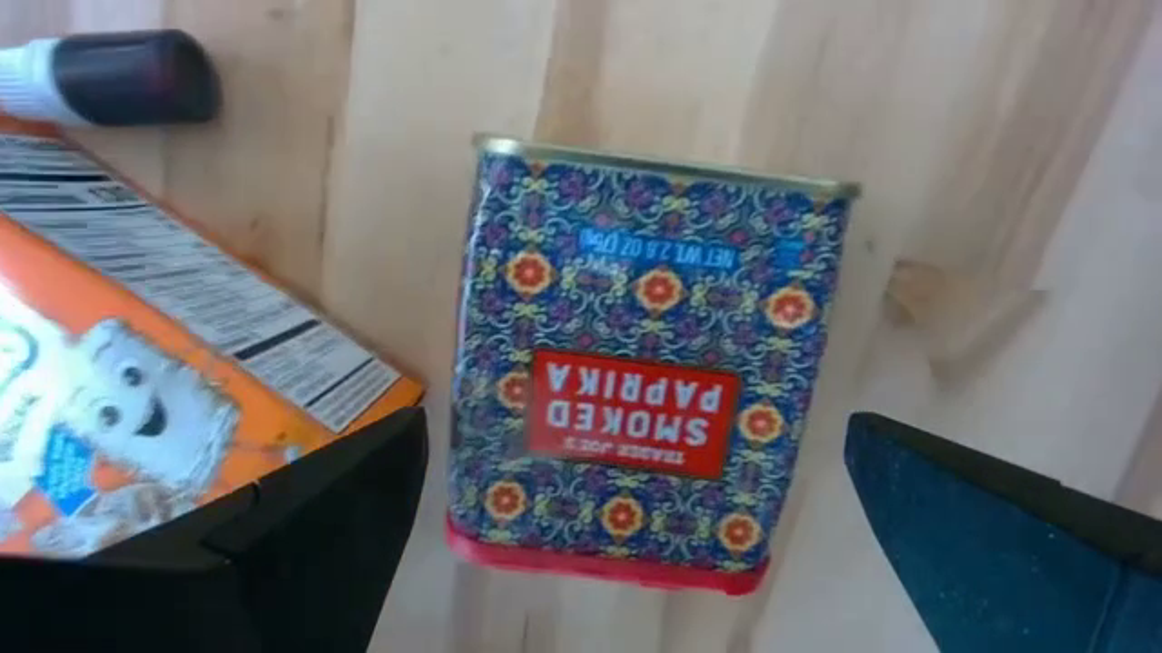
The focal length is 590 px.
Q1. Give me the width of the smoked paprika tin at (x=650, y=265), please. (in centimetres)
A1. 6.3

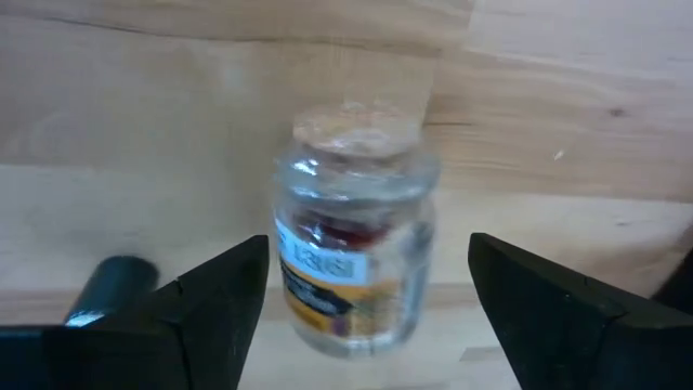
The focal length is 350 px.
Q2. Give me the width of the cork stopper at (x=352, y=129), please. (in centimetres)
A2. 1.5

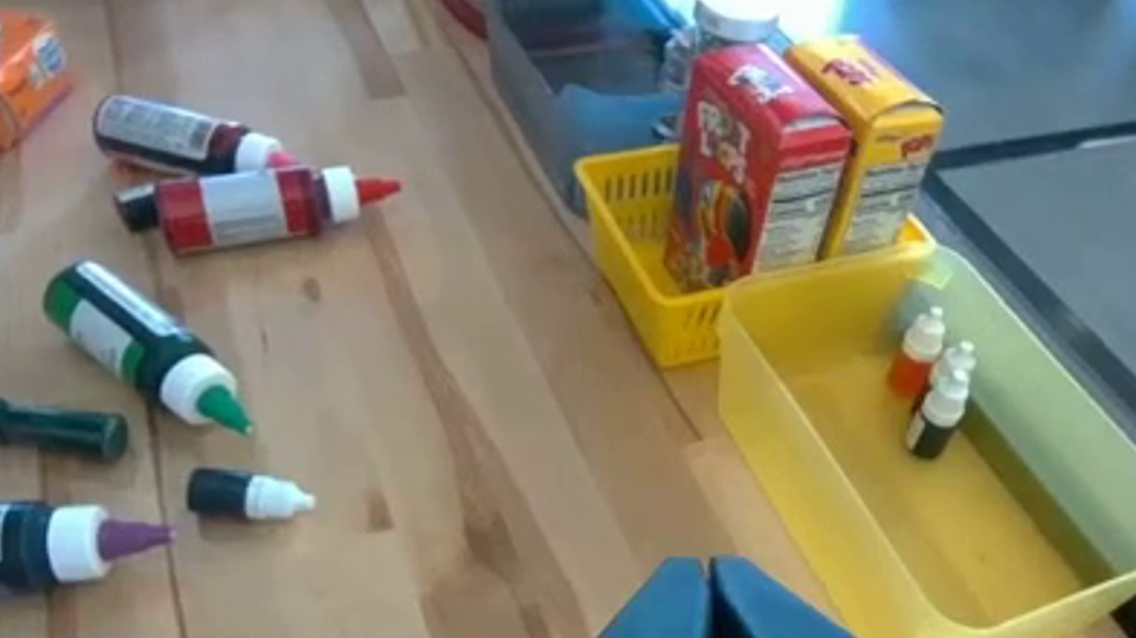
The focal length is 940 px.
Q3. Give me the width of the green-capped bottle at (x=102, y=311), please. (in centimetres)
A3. 3.1

